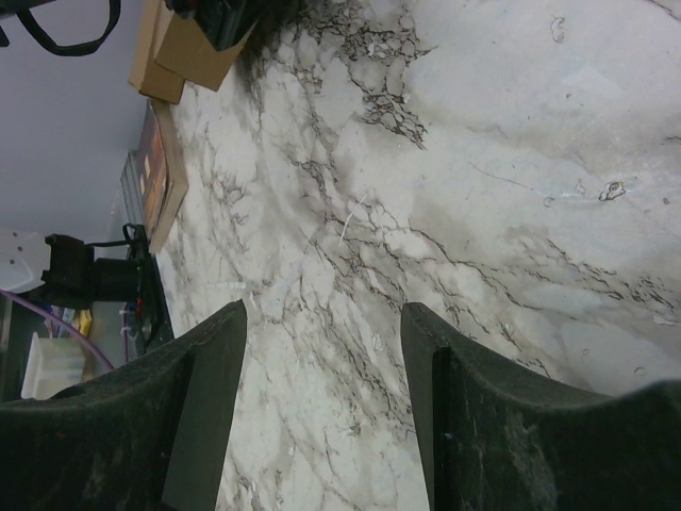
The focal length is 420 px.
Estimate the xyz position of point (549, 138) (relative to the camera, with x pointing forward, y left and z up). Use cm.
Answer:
(18.3, -9.1, 5.2)

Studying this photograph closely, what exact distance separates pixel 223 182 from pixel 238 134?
52 mm

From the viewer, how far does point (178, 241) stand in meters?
0.53

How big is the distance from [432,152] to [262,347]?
214mm

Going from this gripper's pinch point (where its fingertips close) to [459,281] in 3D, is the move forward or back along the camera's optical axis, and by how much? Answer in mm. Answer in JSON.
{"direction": "forward", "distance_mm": 63}

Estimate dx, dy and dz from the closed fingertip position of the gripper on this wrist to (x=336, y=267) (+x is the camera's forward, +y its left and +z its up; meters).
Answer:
(0.137, -0.003, 0.011)

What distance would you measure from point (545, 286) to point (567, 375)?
0.04 metres

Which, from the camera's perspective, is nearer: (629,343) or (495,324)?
(629,343)

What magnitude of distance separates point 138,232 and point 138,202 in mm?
69

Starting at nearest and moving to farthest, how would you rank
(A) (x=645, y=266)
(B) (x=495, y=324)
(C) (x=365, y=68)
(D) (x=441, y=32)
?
(A) (x=645, y=266), (B) (x=495, y=324), (D) (x=441, y=32), (C) (x=365, y=68)

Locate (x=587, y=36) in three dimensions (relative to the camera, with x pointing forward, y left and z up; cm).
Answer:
(17.5, -10.4, 9.3)

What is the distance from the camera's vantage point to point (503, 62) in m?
0.20

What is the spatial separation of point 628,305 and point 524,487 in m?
0.12

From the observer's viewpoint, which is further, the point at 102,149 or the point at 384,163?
the point at 102,149

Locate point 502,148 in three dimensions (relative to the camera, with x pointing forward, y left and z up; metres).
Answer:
(0.200, -0.077, 0.052)

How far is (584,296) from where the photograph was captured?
167mm

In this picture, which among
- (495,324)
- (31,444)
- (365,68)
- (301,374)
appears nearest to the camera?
(31,444)

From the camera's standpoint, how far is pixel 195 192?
503 mm

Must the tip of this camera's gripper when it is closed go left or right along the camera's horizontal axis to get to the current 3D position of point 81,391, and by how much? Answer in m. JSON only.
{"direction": "left", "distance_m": 0.039}

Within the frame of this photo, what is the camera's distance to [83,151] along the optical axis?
0.74 meters

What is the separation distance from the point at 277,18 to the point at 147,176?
1.110 ft

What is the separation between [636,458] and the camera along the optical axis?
0.127 ft

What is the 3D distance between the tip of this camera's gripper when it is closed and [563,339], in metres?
0.10

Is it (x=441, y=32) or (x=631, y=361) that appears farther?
(x=441, y=32)

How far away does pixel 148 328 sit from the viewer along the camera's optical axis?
566 millimetres

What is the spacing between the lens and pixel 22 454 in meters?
0.05

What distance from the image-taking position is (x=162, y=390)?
78 millimetres
